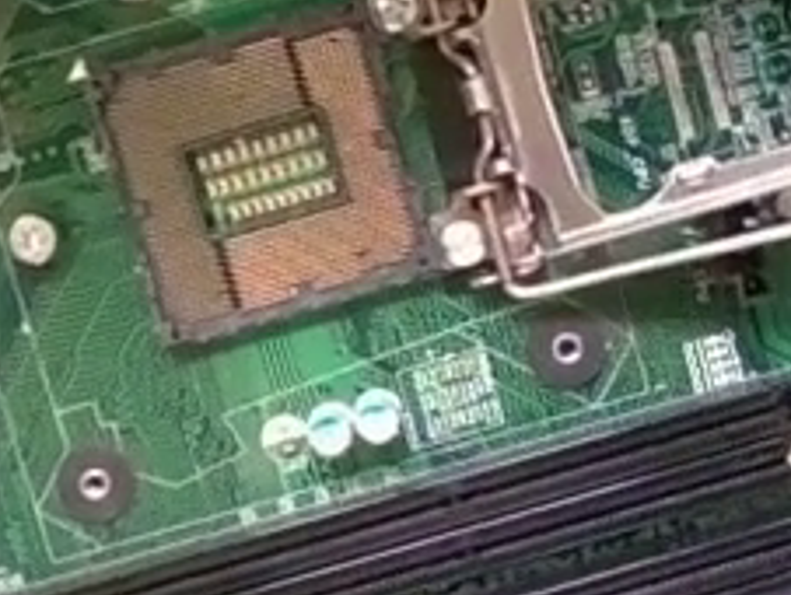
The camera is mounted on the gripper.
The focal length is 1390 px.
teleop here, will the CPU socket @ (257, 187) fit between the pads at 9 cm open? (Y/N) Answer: Y
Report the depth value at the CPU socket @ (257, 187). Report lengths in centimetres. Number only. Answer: 20.8
